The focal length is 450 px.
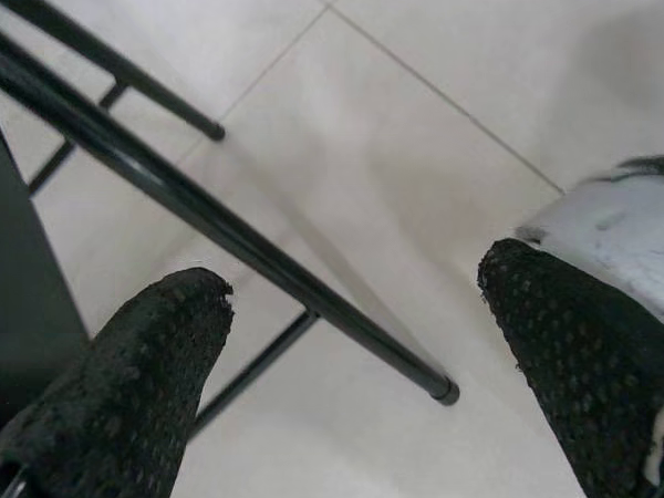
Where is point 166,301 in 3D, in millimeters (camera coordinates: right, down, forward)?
(-29, 9, 79)

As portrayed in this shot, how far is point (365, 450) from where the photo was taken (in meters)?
0.432

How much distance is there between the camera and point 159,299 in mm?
80

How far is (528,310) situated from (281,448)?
0.439 meters

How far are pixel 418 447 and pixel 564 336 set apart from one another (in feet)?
1.259

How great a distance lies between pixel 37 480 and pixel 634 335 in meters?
0.080

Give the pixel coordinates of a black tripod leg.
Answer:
(217, 217)

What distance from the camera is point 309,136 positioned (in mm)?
522

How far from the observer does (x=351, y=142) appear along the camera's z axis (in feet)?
1.630

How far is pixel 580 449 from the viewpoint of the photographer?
70mm

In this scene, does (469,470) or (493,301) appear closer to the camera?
(493,301)

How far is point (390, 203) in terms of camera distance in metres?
0.467

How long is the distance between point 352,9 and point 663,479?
0.557 meters

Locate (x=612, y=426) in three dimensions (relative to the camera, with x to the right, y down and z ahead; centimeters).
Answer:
(3.9, 2.5, 6.3)

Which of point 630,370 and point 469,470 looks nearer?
point 630,370

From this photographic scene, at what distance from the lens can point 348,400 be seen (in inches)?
17.58

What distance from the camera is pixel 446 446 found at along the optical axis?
1.335ft

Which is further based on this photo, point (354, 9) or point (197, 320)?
point (354, 9)
